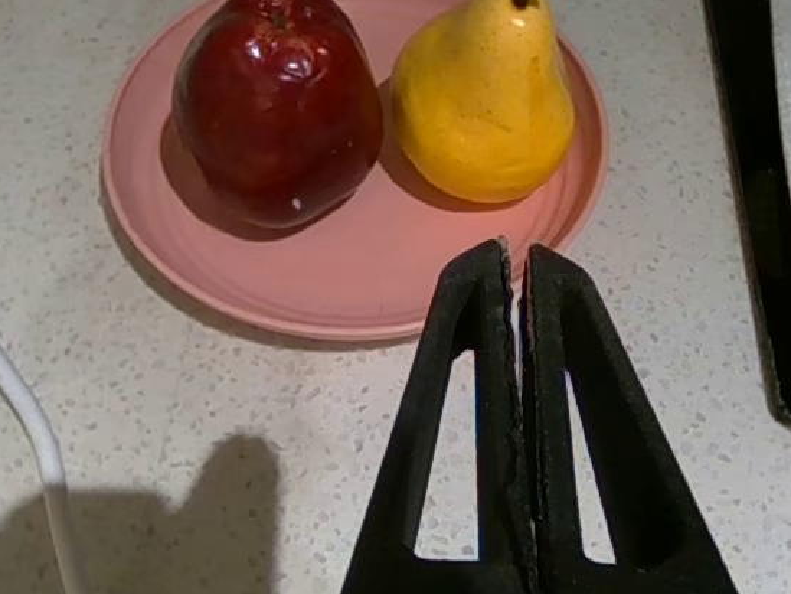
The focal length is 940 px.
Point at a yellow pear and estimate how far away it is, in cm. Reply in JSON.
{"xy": [484, 111], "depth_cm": 33.6}
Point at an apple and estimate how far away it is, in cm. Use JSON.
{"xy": [278, 116], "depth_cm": 31.7}
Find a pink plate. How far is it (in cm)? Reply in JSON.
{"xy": [330, 281], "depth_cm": 35.8}
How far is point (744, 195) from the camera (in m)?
0.38
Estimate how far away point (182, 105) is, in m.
0.33
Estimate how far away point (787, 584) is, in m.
0.30
